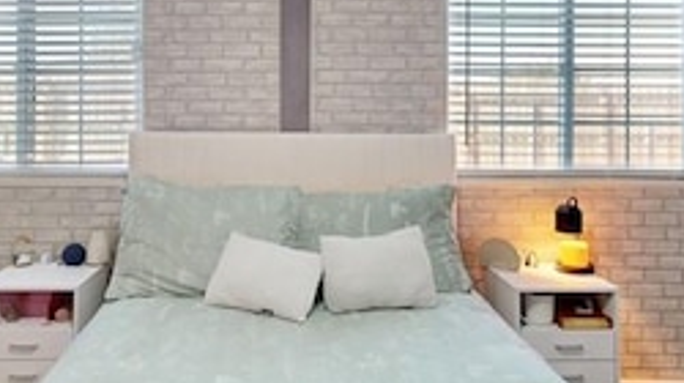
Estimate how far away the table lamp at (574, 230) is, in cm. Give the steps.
Edge pixels: (566, 198), (575, 273)
Real size ≈ 34.3 cm
Size in pixels = √((575 − 566)² + (273 − 198)²) = 76 px
Focal length ≈ 720 px
Depth = focal length × real size / size in pixels = 720 × 34.3 / 76 = 324.9 cm
